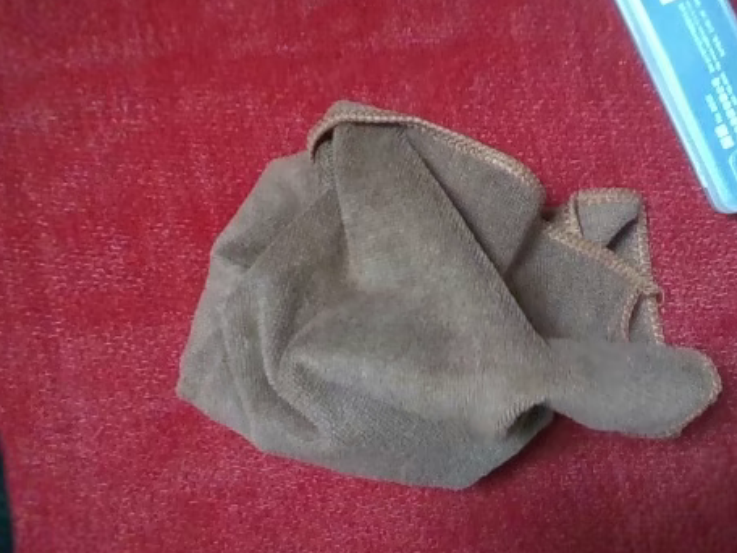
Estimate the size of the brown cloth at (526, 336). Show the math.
True span ≈ 18.1 cm
Endpoints: (213, 248), (720, 392)
Span in the image = √((720 - 213)² + (392 - 248)²) = 527 px
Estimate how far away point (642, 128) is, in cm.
38.5
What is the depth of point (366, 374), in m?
0.290
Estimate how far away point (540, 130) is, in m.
0.385
